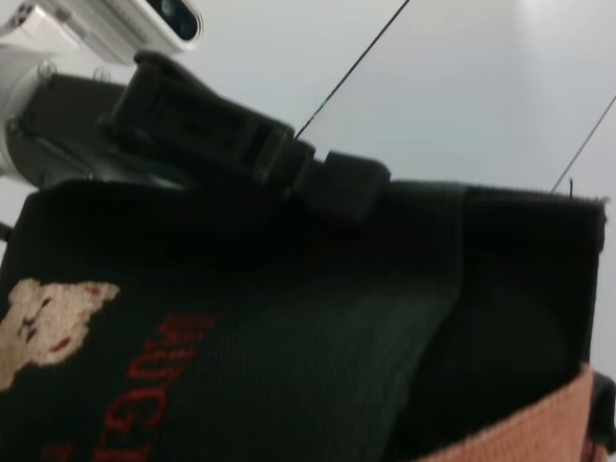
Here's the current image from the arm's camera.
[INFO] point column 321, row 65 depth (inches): 31.2
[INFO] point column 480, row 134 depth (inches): 27.4
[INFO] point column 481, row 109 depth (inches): 28.1
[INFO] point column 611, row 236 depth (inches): 22.6
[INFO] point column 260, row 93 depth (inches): 29.4
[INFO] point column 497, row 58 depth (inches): 29.6
